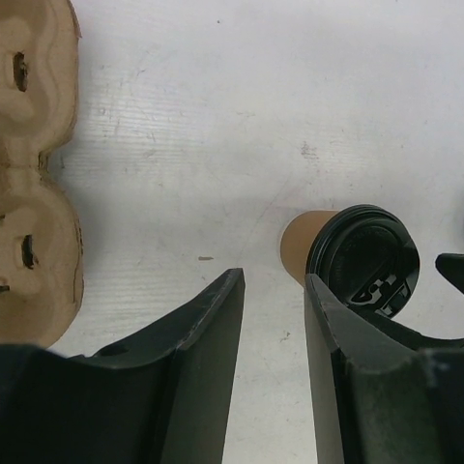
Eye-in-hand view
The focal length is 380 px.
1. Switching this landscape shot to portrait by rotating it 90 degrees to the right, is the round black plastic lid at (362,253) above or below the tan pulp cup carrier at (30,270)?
Below.
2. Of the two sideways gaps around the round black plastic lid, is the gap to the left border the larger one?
Yes.
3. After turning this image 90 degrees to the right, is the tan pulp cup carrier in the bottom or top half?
Top.
